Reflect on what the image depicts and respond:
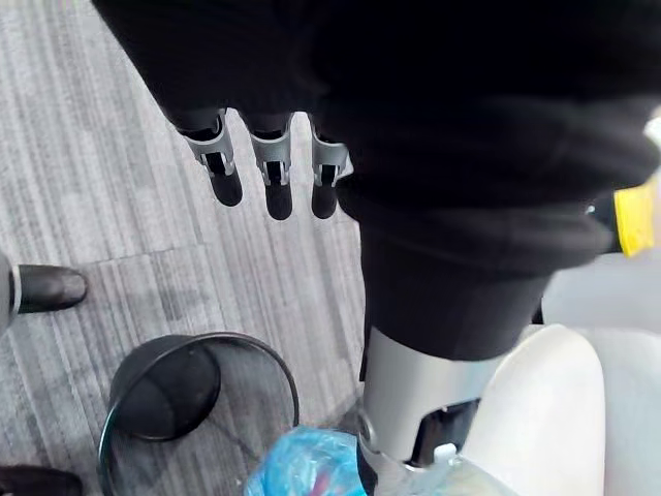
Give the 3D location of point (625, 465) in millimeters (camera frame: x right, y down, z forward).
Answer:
(511, 370, 549)

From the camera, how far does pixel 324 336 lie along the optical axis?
68.3 cm

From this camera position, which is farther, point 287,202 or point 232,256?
point 232,256

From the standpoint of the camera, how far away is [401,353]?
0.202 ft

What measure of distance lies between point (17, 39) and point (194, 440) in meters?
0.672

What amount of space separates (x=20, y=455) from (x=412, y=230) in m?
0.633

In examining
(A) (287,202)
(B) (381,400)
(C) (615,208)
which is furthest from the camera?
(C) (615,208)

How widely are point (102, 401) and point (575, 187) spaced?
2.022 feet

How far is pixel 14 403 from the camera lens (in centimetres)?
41.3

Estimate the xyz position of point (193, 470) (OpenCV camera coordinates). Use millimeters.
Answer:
(-254, 371, 547)

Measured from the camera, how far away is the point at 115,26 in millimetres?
62

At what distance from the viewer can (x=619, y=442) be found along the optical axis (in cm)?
54.7

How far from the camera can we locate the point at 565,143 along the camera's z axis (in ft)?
0.153

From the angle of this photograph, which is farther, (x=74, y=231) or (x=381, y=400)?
(x=74, y=231)

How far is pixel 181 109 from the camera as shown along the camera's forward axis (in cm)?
8.4

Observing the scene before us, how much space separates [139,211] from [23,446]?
36.0 cm

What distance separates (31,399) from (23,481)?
103 mm

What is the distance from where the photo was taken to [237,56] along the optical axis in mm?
61

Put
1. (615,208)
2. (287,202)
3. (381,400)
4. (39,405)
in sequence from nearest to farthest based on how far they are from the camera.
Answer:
(381,400) → (287,202) → (39,405) → (615,208)

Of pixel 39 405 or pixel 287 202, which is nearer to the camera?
pixel 287 202

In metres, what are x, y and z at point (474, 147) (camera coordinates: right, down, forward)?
(0.020, -0.016, 0.046)

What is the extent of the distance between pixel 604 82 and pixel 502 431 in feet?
1.714

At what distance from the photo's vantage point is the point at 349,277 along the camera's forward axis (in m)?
0.733
